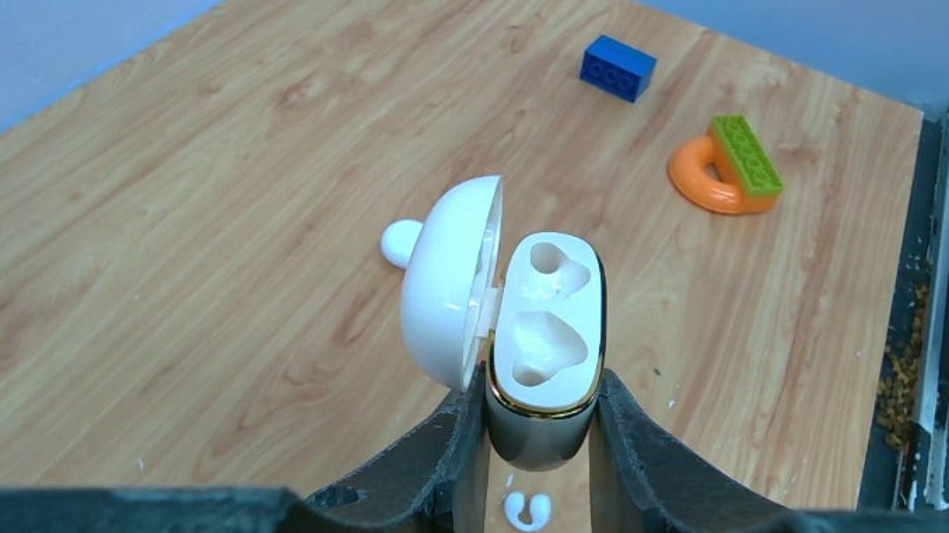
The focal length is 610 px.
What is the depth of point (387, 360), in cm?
41.5
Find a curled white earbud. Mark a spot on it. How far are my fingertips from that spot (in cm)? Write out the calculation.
Where the fingertips would meet: pixel (542, 378), depth ≈ 14.9 cm
Curled white earbud: pixel (514, 501), depth ≈ 36.6 cm
Ahead = object depth - fingertip depth = 36.6 - 14.9 = 21.7 cm
Right of the fingertips ≈ -1.9 cm
Down from the fingertips ≈ 10.0 cm
Straight-line distance = sqrt(ahead^2 + right^2 + down^2) = sqrt(21.7^2 + (-1.9)^2 + 10.0^2) = 24.0 cm
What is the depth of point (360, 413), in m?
0.391
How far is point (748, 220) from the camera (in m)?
0.537
